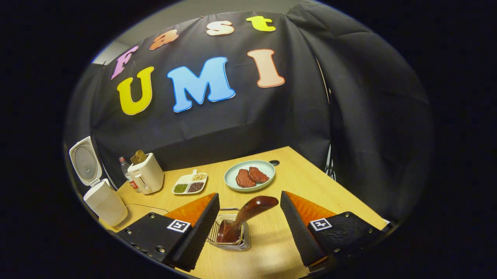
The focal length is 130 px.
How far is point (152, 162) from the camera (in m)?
0.475
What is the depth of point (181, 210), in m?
0.090
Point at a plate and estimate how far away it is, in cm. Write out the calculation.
Location: (266, 167)
Opposite edges: (224, 181), (275, 171)
Apparent size = √((275 - 224)² + (181 - 171)²) = 52 px
Actual size ≈ 19.0 cm
Depth = focal length × actual size / apparent size = 130 × 19.0 / 52 = 47.5 cm
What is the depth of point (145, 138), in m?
0.574
